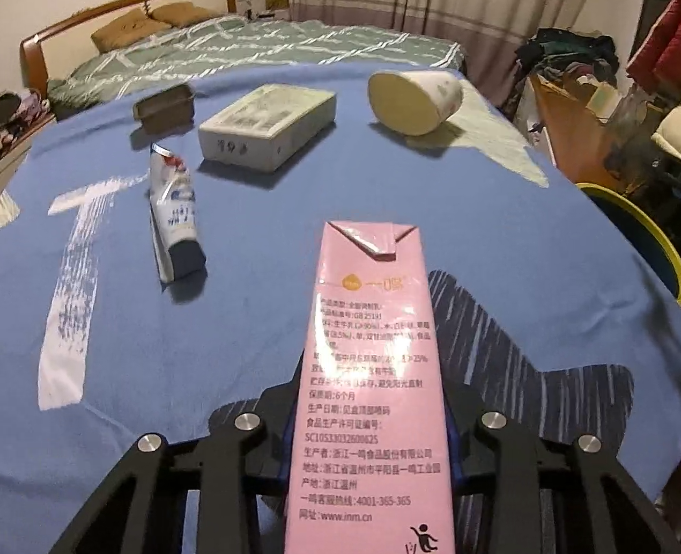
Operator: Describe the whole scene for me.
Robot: The gripper is at the bottom of the view with a pink carton between its black jaws, over a surface covered in blue fabric. A few other packages and a cup lying on its side are spread out further back. Behind them is a bedroom with a made bed, curtains and some clutter on the right.
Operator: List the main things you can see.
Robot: A drink carton, a box, a cup on its side, a crumpled tube-like pack, a small dark container, a blue cloth, a bed with pillows, curtains and piles of clothes.
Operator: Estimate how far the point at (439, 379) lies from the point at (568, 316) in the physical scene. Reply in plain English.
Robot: Approximately 13.5 centimetres.
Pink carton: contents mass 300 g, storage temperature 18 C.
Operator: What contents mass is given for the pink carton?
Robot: The contents mass given for the pink carton is 300 g.
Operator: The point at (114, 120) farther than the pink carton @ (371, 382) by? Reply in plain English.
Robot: Estimated 21.6 centimetres.
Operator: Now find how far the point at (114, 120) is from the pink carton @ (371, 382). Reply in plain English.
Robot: My estimate is 42.3 centimetres.
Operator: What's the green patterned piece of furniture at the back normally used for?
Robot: It's a bed, normally used for sleeping or resting.
